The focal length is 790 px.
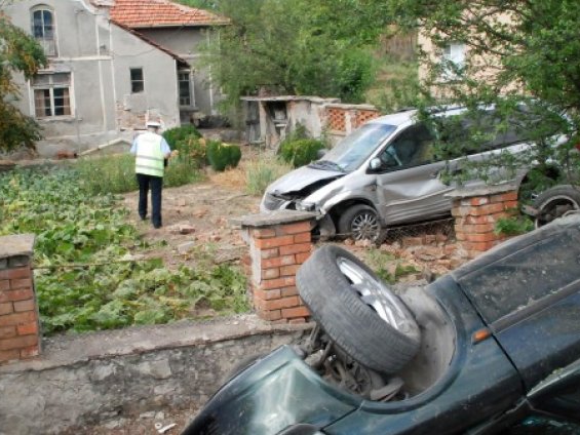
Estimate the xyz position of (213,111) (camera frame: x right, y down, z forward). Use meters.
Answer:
(-3.38, -4.67, 34.62)

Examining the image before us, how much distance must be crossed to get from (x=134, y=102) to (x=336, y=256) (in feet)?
92.8

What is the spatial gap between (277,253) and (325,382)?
7.93ft

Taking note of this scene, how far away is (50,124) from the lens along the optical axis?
2964 cm

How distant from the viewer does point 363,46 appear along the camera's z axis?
30.1ft

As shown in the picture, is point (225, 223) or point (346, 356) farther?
point (225, 223)

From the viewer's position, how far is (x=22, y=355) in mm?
5038

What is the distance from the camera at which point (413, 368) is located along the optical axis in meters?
3.32

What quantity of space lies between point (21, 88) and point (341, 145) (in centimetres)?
2069

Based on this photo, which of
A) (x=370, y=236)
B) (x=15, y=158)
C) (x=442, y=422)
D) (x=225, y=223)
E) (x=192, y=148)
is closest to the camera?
(x=442, y=422)

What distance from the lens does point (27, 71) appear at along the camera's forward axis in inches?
970

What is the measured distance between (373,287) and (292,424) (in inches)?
31.4

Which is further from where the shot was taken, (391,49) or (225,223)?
(391,49)

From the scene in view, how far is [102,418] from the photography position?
203 inches

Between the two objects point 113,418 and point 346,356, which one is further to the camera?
point 113,418

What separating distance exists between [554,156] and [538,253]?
348 centimetres

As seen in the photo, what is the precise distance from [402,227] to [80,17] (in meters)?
22.8

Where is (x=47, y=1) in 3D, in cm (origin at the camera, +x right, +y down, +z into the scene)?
(-904, -806, 2933)

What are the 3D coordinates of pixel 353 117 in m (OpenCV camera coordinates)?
(1.50, -2.37, 18.68)

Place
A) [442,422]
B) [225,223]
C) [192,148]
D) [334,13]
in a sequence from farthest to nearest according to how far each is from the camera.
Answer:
[192,148] → [225,223] → [334,13] → [442,422]

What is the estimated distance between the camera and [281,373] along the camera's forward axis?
10.8ft

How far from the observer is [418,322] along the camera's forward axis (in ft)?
11.3

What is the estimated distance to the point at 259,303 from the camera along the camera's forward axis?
5662 mm
